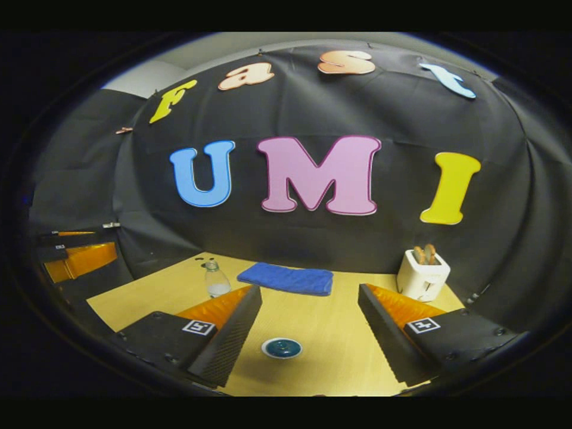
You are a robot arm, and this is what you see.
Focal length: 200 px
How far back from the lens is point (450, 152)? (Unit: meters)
0.420 m.
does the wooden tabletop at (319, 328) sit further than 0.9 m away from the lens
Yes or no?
No.
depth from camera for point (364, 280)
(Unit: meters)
0.682 m.
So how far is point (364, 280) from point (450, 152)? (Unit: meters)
0.642 m.
